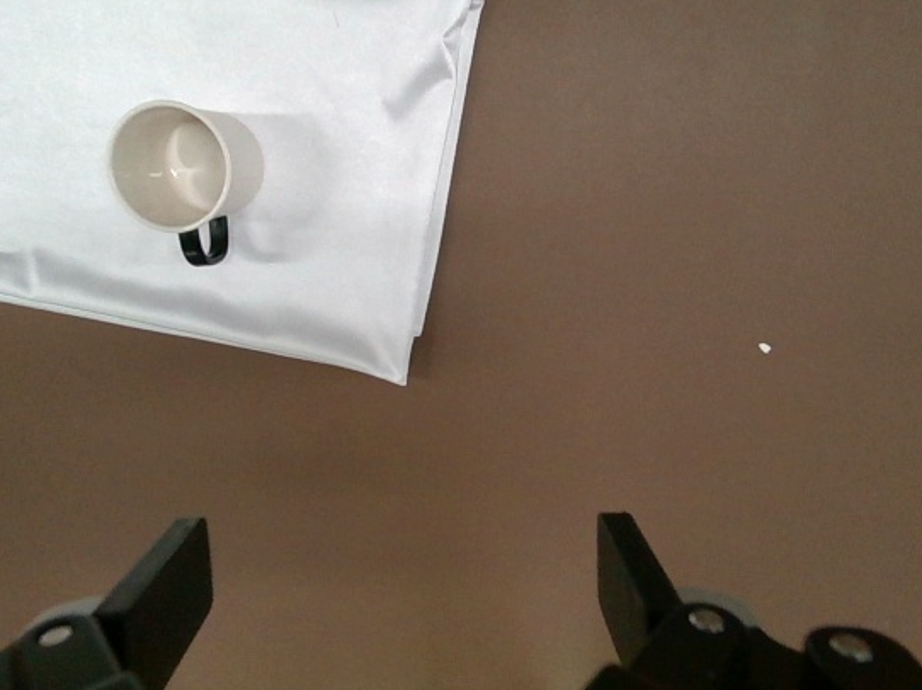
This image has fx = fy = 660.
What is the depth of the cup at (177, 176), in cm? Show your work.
Real size ≈ 10.0 cm
Edge pixels: (152, 227), (210, 111)
Apparent size = √((210 - 152)² + (227 - 111)²) = 130 px
Depth = focal length · real size / apparent size = 660 · 10.0 / 130 = 50.8 cm
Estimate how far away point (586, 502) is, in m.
0.594
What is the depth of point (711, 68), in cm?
51.7
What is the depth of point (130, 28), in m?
0.540
